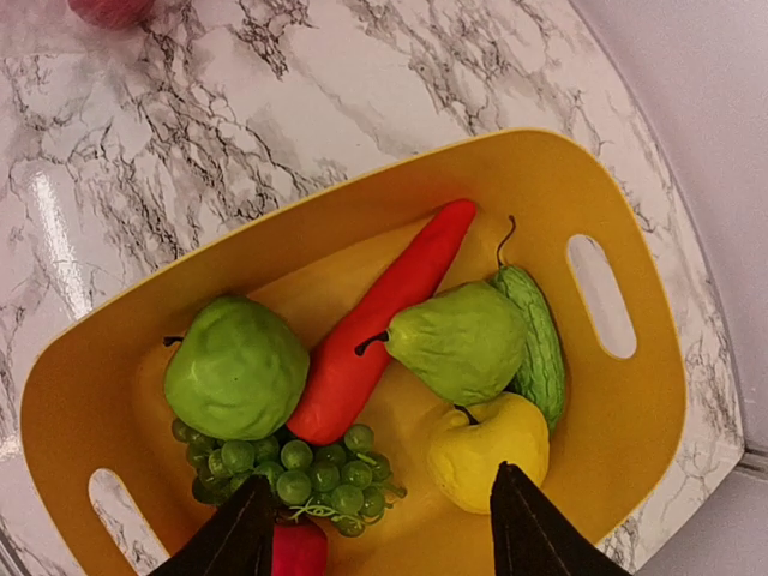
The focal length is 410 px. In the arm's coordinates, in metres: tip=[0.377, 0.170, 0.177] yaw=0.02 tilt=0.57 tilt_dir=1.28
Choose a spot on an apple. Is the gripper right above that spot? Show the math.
Apple: at (508, 431)
Spot straight below the gripper: (330, 401)
Error right in the image ≈ 0.095 m
Error up in the image ≈ -0.019 m
Image right, in the arm's axes = (cos(yaw), sin(yaw)) = (cos(0.02), sin(0.02)) = (1.000, 0.020)
Image up, in the arm's axes = (-sin(yaw), cos(yaw)) = (-0.020, 1.000)
Move = error right × image right + error up × image up = 0.095 × (1.000, 0.020) + (-0.019) × (-0.020, 1.000) = (0.095, -0.017) m
New position = tip + move = (0.377, 0.170) + (0.095, -0.017) = (0.472, 0.153) m
Length of the move = √(0.095² + (-0.017)²) = 0.097 m
Lined up (within 0.02 m)? 0.097 ≥ 0.02, so no
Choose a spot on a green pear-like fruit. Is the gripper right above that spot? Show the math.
Green pear-like fruit: at (235, 375)
Spot straight below the gripper: (330, 401)
Error right in the image ≈ -0.047 m
Error up in the image ≈ 0.018 m
Image right, in the arm's axes = (cos(yaw), sin(yaw)) = (cos(0.02), sin(0.02)) = (1.000, 0.020)
Image up, in the arm's axes = (-sin(yaw), cos(yaw)) = (-0.020, 1.000)
Move = error right × image right + error up × image up = -0.047 × (1.000, 0.020) + 0.018 × (-0.020, 1.000) = (-0.047, 0.017) m
New position = tip + move = (0.377, 0.170) + (-0.047, 0.017) = (0.330, 0.187) m
Length of the move = √((-0.047)² + 0.017²) = 0.050 m
Lined up (within 0.02 m)? 0.050 ≥ 0.02, so no
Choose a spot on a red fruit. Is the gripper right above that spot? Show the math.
Red fruit: at (121, 17)
Spot straight below the gripper: (330, 401)
Error right in the image ≈ -0.172 m
Error up in the image ≈ 0.280 m
Image right, in the arm's axes = (cos(yaw), sin(yaw)) = (cos(0.02), sin(0.02)) = (1.000, 0.020)
Image up, in the arm's axes = (-sin(yaw), cos(yaw)) = (-0.020, 1.000)
Move = error right × image right + error up × image up = -0.172 × (1.000, 0.020) + 0.280 × (-0.020, 1.000) = (-0.178, 0.277) m
New position = tip + move = (0.377, 0.170) + (-0.178, 0.277) = (0.199, 0.447) m
Length of the move = √((-0.178)² + 0.277²) = 0.329 m
Lined up (within 0.02 m)? 0.329 ≥ 0.02, so no
